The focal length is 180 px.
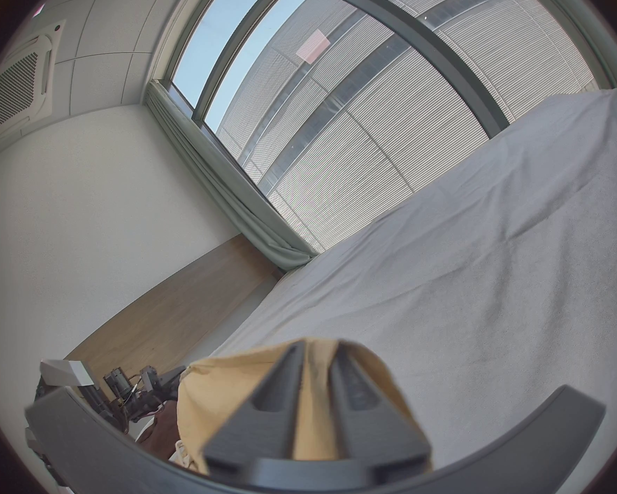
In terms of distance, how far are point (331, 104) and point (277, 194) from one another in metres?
0.69

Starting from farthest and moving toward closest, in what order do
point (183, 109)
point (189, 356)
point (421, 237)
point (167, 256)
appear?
point (183, 109)
point (167, 256)
point (189, 356)
point (421, 237)

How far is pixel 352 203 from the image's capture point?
1054 mm

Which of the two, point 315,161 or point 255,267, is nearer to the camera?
point 315,161

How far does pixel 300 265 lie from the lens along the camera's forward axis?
3.965 ft

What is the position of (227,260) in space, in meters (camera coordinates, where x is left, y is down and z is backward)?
(0.552, 0.093, -1.174)

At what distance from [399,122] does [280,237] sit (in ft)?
3.26

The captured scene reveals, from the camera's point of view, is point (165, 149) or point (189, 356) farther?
point (165, 149)

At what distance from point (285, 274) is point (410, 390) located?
1208mm

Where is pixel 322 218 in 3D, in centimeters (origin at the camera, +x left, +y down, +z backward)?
(-9.4, -19.0, -117.9)

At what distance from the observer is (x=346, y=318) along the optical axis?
13.11 inches

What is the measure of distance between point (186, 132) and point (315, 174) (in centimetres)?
110.5

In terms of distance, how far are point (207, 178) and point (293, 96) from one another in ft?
2.77

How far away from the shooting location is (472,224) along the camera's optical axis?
25.8cm

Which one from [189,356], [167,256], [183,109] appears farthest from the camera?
[183,109]

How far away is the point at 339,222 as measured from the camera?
1139 millimetres

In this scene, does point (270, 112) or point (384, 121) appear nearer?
point (384, 121)

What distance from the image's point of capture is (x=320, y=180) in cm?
107.8

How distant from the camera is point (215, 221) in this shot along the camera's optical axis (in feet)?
4.24

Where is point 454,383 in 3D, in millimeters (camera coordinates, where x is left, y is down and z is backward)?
(-127, 119, -106)

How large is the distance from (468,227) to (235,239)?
1.33 meters

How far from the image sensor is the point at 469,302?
160 millimetres

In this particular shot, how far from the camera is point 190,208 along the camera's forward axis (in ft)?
3.96
